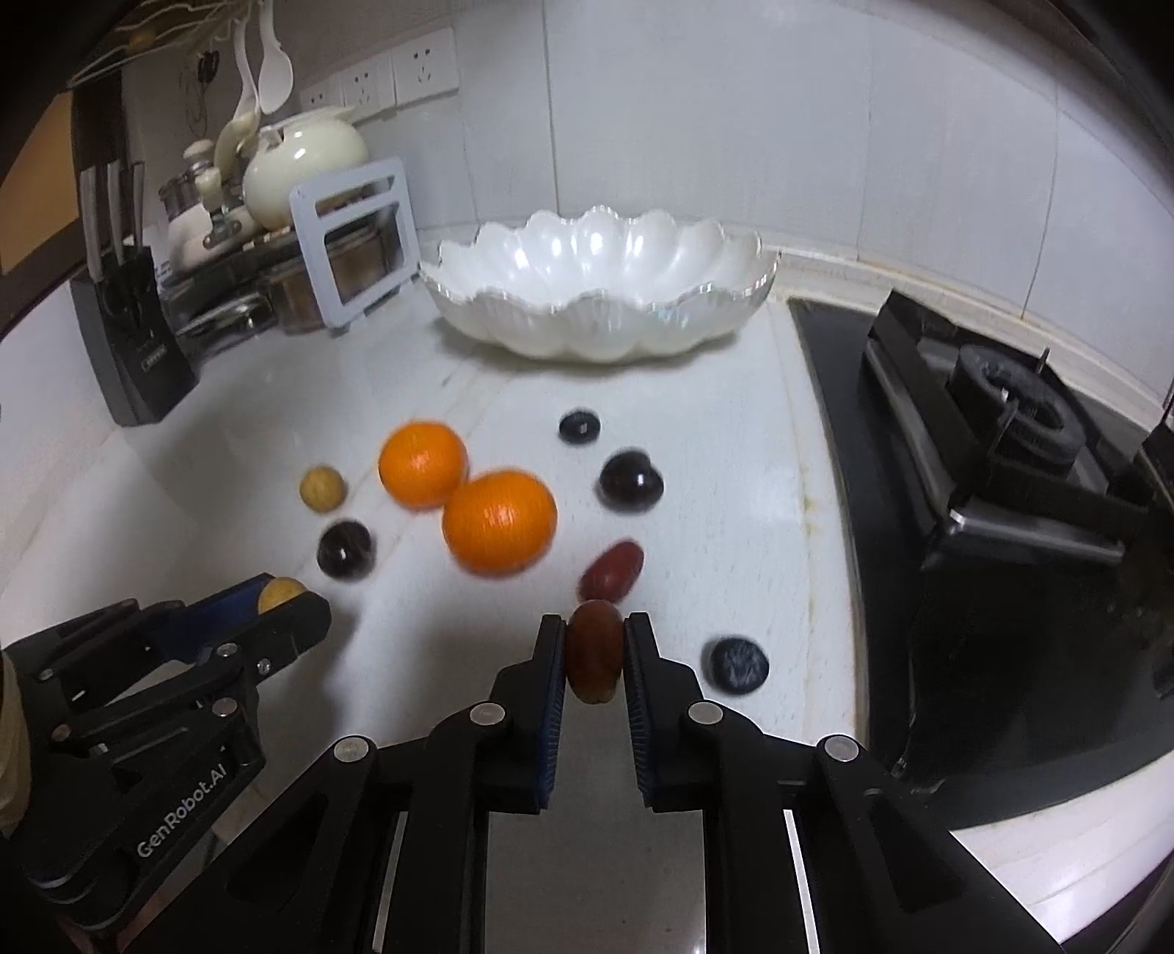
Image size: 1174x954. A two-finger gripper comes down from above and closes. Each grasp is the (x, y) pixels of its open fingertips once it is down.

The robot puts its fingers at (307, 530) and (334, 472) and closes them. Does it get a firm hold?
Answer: Yes

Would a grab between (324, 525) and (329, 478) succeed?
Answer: Yes

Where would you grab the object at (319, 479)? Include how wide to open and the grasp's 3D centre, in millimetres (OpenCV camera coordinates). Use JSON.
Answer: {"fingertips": [[277, 520], [380, 475]], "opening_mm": 68, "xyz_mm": [-147, -3, 219]}

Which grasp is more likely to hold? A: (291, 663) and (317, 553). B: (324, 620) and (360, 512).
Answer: B

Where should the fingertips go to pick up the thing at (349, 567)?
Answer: [[310, 593], [393, 530]]

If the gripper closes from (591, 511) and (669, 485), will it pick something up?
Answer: Yes

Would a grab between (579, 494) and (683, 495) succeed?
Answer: Yes

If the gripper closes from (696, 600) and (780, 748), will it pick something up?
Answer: Yes

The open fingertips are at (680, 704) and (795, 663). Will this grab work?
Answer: Yes

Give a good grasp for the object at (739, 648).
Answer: [[685, 643], [788, 699]]

